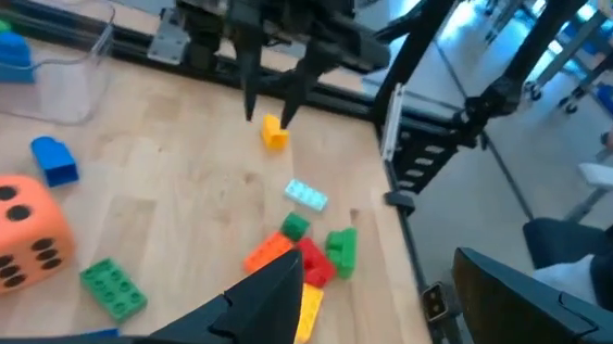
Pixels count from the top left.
> Always grabbing the leftmost remaining item in view, which of the yellow brick located at column 313, row 293 or the blue brick located at column 54, row 161 gets picked second?
the yellow brick
> Which direction, left or right, must x grow across the image so that the blue brick located at column 54, row 161 gets a larger x than the yellow brick located at column 313, row 293?
left
